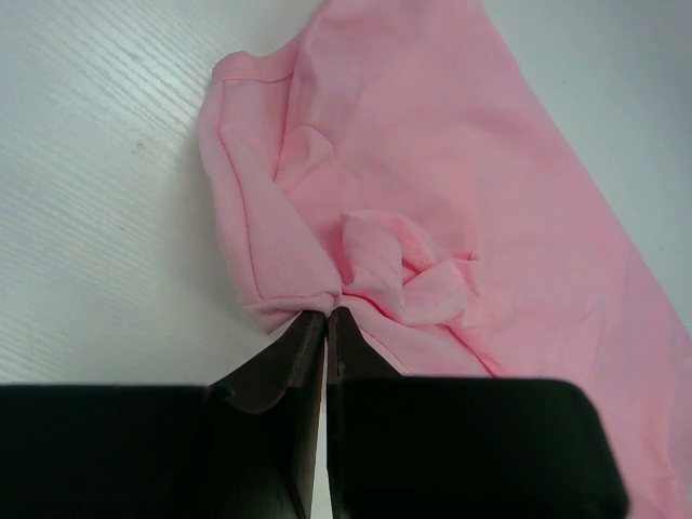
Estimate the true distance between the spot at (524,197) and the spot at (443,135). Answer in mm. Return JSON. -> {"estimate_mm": 88}
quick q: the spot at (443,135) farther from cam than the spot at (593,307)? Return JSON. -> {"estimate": false}
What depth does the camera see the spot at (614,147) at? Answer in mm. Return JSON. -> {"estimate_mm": 347}
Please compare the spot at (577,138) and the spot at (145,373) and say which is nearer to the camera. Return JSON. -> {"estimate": "spot at (145,373)"}
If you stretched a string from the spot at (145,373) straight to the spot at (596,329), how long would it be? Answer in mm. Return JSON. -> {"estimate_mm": 349}
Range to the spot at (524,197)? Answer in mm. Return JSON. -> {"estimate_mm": 313}
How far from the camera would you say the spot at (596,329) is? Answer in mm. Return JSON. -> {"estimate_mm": 358}
